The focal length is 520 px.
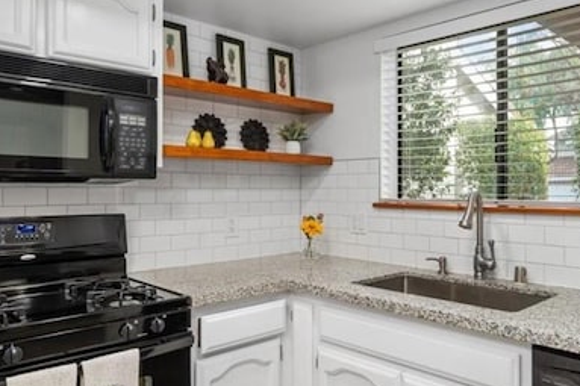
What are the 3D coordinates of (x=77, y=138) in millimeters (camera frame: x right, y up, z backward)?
(-761, 199, -1952)

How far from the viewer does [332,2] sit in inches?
92.1

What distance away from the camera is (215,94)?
2.49 m

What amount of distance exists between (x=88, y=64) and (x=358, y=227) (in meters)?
1.52

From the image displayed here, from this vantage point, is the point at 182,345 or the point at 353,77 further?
the point at 353,77

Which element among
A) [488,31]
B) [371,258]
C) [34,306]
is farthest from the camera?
[371,258]

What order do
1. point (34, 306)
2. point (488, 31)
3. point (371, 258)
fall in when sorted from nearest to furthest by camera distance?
point (34, 306) < point (488, 31) < point (371, 258)

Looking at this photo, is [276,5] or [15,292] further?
[276,5]

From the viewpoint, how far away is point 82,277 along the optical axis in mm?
2188

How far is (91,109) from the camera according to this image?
197cm

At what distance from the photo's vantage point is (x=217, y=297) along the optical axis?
193 cm

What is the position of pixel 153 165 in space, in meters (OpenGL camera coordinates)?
(-0.53, 0.11, -2.11)

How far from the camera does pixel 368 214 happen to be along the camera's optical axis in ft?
8.95

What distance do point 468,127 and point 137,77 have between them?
147cm

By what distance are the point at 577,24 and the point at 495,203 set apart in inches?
31.5

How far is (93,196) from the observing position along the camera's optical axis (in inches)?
90.9

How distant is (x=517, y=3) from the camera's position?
2.09 meters

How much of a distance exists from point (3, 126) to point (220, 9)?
1.11 m

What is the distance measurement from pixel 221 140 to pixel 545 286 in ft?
5.37

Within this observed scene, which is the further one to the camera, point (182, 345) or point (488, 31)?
point (488, 31)

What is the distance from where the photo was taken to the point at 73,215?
222cm

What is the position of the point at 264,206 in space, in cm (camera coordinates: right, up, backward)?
(-14, -7, -291)

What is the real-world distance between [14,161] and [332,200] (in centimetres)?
161
